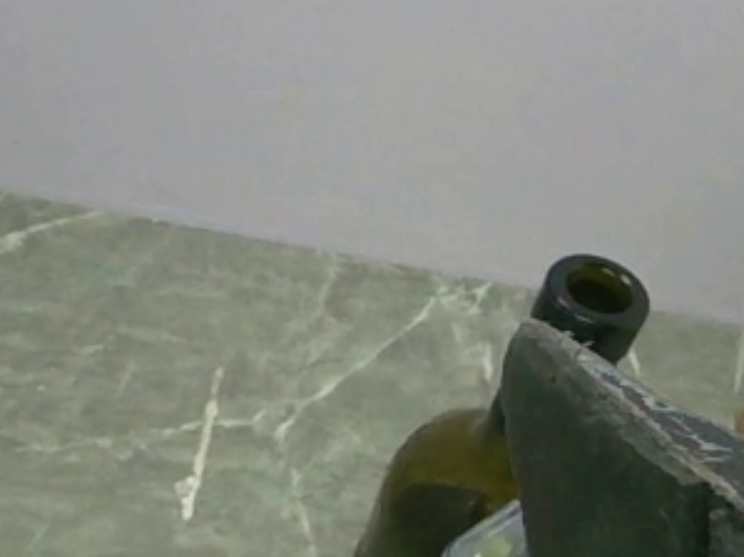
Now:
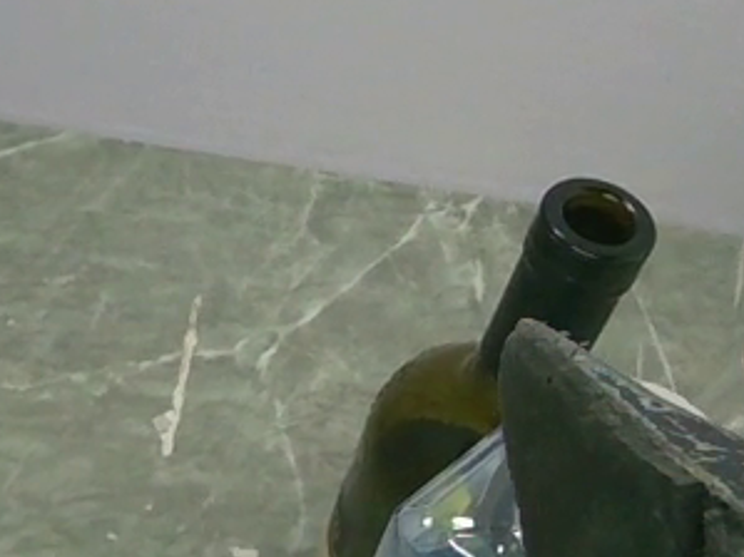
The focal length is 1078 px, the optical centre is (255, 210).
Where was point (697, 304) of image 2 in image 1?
[698, 390]
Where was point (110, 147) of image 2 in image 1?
[138, 225]
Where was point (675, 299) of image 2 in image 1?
[677, 385]
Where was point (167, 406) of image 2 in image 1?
[189, 472]
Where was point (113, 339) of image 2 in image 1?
[138, 406]
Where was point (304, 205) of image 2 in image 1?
[322, 285]
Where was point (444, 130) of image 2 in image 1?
[456, 217]
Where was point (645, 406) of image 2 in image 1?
on the gripper
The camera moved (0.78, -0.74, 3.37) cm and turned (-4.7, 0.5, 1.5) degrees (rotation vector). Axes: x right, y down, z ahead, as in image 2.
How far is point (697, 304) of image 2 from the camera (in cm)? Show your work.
Match in image 1: (698, 390)
Lens distortion: small
Without the rotation = (698, 390) rotated by (4.7, -0.5, -1.5) degrees = (686, 288)
Parallax in y = 288 − 304 = -16 px
Pixels from centre = 288 − 210 = 78 px
Depth = (focal length × move down − pixels from centre × move ahead) ÷ parallax = (1078 × (-0.74) − 78 × 3.37) ÷ (-16) = (-797.72 − 262.86) ÷ (-16) = -1060.58 ÷ (-16) = 66.3 cm
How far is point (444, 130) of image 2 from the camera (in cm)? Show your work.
Match in image 1: (456, 217)
Lens distortion: small
Without the rotation = (456, 217) rotated by (4.7, -0.5, -1.5) degrees = (446, 123)
Parallax in y = 123 − 130 = -7 px, too small to triangulate
Estimated depth ≈ 66.8 cm
